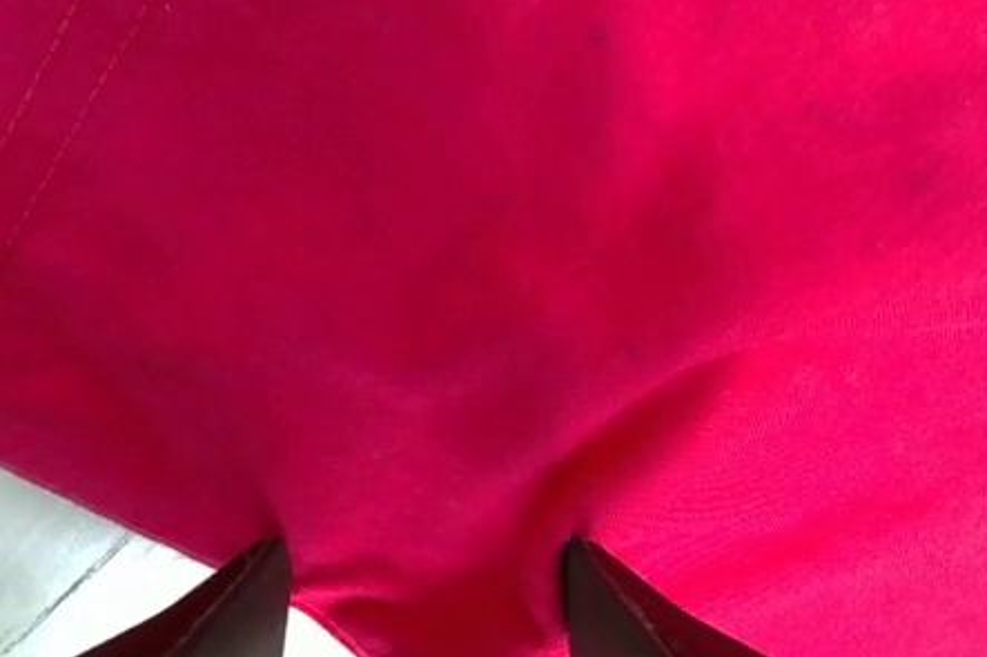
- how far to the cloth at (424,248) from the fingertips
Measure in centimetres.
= 5.3
